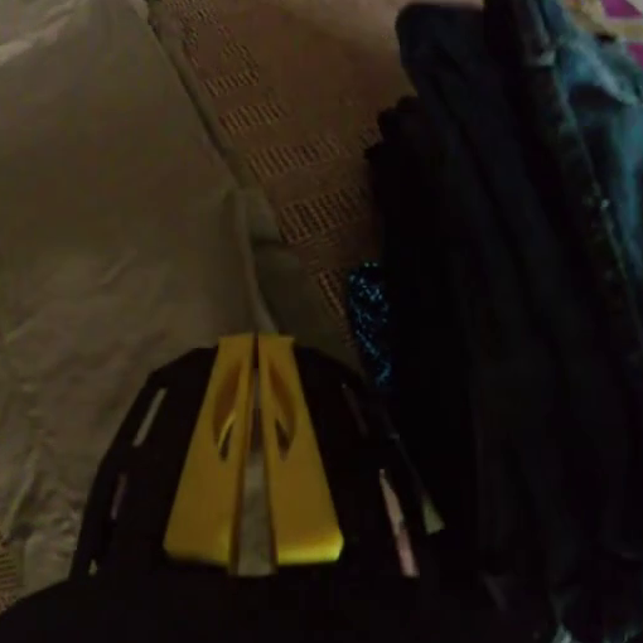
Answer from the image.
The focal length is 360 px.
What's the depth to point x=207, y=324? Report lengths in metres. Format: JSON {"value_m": 0.220}
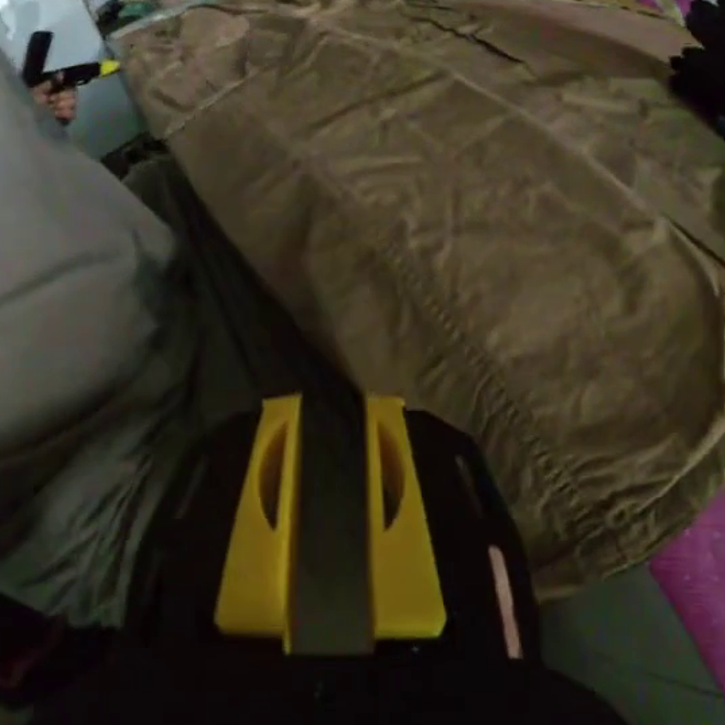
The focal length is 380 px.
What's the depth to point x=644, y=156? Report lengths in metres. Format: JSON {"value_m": 0.253}
